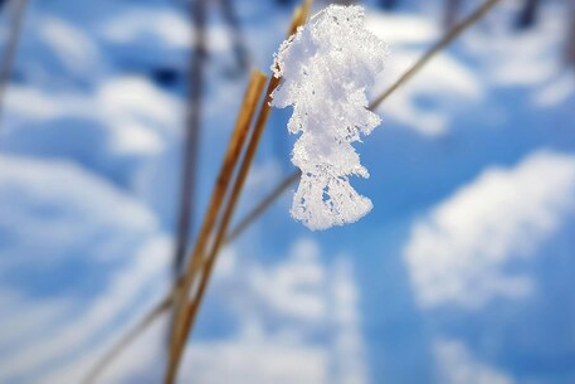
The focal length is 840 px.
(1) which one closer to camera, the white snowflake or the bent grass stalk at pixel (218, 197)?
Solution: The white snowflake
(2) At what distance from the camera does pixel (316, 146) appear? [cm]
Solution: 12.8cm
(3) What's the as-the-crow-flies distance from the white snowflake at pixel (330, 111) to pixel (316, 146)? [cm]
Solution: 0.6cm
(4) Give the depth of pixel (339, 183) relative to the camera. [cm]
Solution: 13.1cm
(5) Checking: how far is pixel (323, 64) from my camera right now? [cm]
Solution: 13.1cm
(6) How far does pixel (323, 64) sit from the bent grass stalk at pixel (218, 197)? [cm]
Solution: 5.3cm
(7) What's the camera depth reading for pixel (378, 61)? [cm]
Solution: 13.1cm
